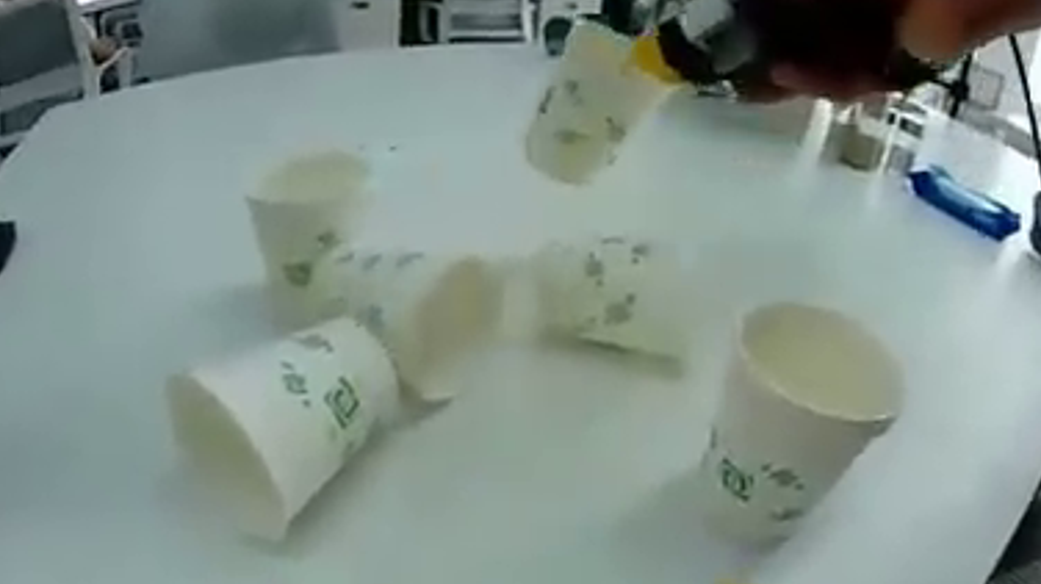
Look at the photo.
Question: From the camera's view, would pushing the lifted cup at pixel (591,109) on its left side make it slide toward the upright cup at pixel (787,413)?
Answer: Yes

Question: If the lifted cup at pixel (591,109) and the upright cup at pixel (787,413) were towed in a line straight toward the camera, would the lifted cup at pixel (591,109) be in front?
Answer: No

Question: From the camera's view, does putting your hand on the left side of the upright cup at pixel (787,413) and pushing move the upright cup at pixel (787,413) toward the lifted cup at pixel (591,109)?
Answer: No

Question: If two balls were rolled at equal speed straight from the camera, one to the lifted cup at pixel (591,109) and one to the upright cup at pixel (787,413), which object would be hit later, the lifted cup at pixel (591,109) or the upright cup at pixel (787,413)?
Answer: The lifted cup

